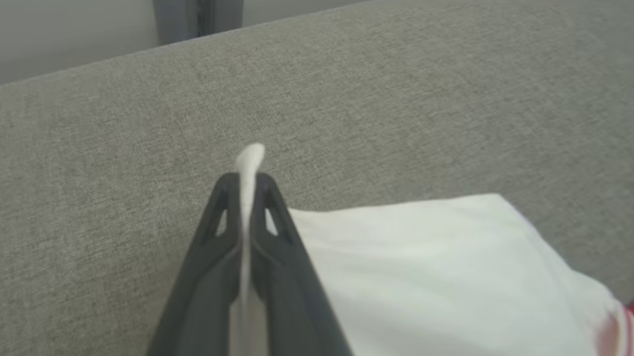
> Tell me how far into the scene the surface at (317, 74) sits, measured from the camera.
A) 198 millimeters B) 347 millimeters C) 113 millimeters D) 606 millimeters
A)
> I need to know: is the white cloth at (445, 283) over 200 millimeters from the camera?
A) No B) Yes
A)
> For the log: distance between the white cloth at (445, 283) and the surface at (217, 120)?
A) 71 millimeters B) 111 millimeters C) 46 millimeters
B)
